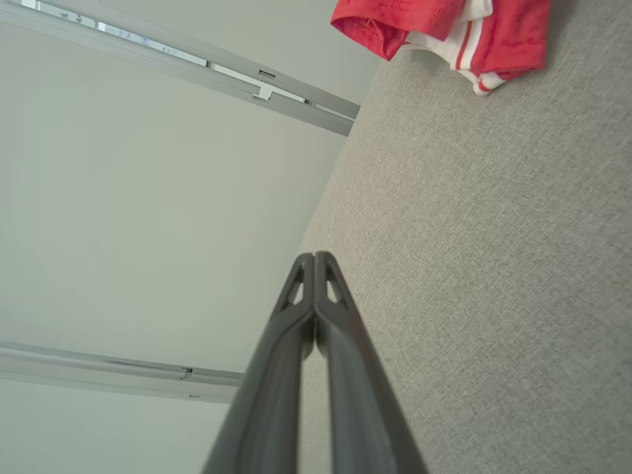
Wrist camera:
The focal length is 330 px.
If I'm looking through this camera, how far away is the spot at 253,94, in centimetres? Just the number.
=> 68
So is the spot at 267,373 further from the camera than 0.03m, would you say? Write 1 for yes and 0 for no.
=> 1
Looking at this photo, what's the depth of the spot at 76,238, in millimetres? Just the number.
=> 799
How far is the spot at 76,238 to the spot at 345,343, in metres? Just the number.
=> 0.96
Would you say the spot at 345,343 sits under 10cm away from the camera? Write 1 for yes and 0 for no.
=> 1
